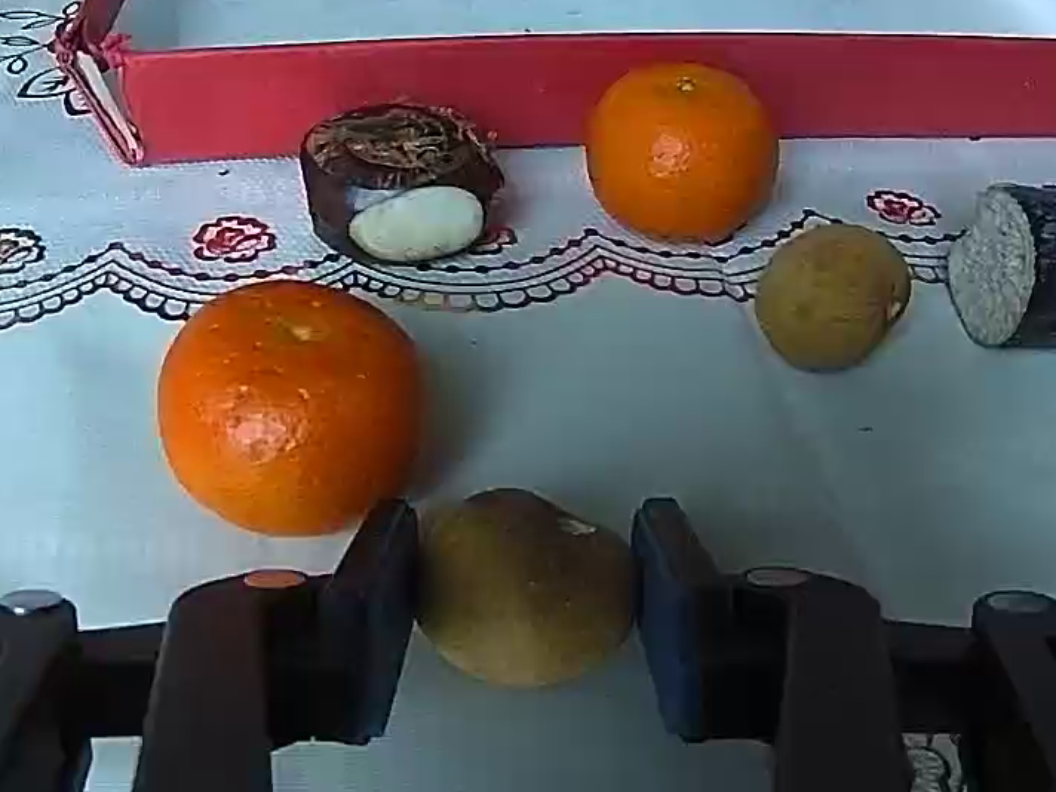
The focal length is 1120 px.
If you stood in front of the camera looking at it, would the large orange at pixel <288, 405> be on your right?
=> Yes
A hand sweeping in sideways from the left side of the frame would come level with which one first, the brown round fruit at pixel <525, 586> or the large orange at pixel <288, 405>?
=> The large orange
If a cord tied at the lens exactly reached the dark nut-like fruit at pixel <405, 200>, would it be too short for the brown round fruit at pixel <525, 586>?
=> No
